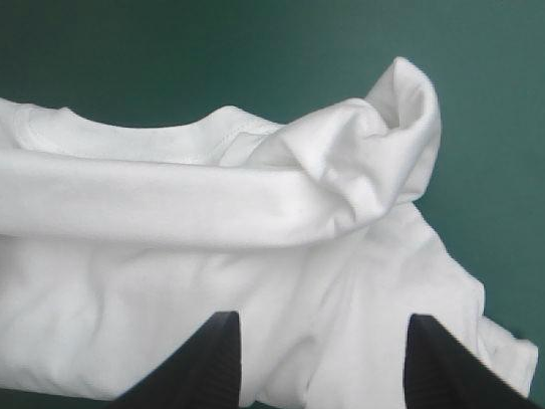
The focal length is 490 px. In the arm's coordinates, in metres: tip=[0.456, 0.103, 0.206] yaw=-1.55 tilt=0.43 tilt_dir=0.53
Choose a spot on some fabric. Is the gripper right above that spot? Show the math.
Fabric: at (135, 231)
Spot straight below the gripper: (371, 290)
Error right in the picture ≈ -0.093 m
Error up in the picture ≈ 0.026 m
Picture right, in the arm's axes = (cos(yaw), sin(yaw)) = (cos(-1.55), sin(-1.55)) = (0.021, -1.000)
Picture up, in the arm's axes = (-sin(yaw), cos(yaw)) = (1.000, 0.021)
Move = error right × picture right + error up × picture up = -0.093 × (0.021, -1.000) + 0.026 × (1.000, 0.021) = (0.024, 0.094) m
Goal = tip + move = (0.456, 0.103) + (0.024, 0.094) = (0.480, 0.197) m
Distance to move = √(0.024² + 0.094²) = 0.097 m
Lined up (within 0.02 m)? 0.097 ≥ 0.02, so no
